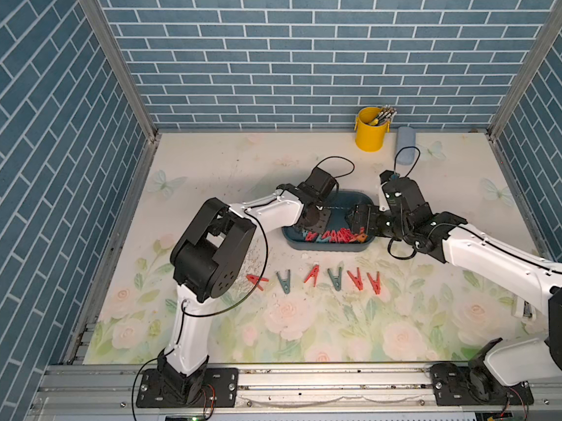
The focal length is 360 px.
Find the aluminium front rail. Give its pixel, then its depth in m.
(59, 390), 0.761 m
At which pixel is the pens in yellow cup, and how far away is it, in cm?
(384, 116), 105.4 cm
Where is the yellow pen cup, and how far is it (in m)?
(370, 136), 1.148 m
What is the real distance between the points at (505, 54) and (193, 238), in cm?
99.1
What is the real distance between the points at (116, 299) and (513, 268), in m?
0.855
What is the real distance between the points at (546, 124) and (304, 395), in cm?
93.2
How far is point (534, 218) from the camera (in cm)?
107.1
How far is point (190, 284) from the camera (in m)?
0.569
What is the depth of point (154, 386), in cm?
74.7
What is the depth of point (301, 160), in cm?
115.1
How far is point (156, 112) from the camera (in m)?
1.214
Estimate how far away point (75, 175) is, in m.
0.863
